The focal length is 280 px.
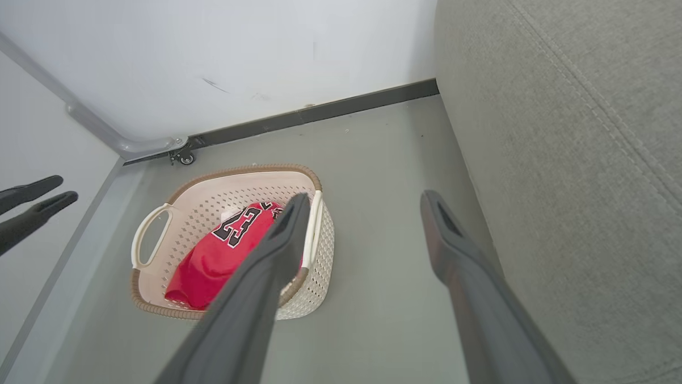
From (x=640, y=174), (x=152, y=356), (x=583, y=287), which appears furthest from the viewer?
(x=152, y=356)

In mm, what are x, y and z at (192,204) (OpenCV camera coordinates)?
(-267, 23, 512)

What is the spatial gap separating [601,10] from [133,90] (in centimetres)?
82.2

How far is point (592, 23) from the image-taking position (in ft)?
0.58

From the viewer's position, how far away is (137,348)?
1.719ft

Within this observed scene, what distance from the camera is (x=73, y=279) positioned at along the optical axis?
2.012 feet

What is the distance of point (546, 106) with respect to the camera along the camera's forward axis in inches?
7.66

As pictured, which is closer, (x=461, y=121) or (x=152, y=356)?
(x=461, y=121)

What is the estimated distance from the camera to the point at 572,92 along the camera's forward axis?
0.18 m

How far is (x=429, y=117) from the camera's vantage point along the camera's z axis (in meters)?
0.63

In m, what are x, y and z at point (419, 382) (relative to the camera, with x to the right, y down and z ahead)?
(0.108, 0.260, 0.378)

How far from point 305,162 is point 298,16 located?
0.967 ft

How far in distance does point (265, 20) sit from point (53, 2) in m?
0.39

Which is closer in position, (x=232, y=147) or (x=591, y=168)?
(x=591, y=168)

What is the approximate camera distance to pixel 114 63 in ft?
1.96

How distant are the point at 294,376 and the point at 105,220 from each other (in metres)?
0.62

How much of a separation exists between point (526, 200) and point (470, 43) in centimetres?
18.7

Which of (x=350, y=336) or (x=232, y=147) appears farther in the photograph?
(x=232, y=147)

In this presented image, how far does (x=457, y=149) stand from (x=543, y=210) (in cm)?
38.6

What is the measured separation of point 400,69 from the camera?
610 millimetres

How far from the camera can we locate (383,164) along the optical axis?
23.46 inches

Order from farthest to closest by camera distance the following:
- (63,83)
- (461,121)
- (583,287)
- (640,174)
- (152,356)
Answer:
(63,83), (152,356), (461,121), (583,287), (640,174)

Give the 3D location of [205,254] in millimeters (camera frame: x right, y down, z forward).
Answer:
(-223, 103, 472)
